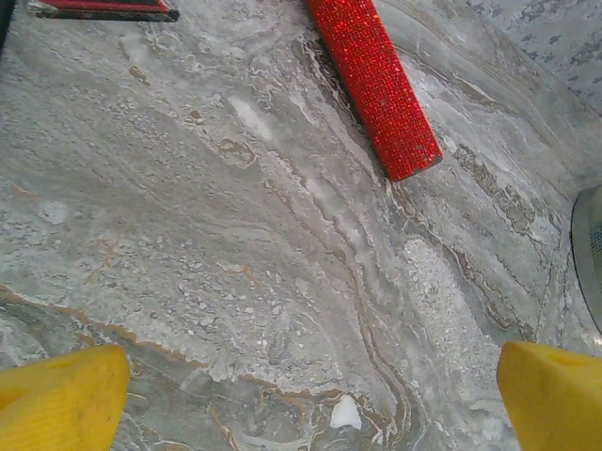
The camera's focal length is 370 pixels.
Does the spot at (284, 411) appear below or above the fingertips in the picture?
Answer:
Below
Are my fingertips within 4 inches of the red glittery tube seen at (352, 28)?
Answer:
No
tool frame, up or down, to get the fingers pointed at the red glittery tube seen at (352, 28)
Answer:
Up
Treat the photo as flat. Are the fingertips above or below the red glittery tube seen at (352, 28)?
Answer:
Below
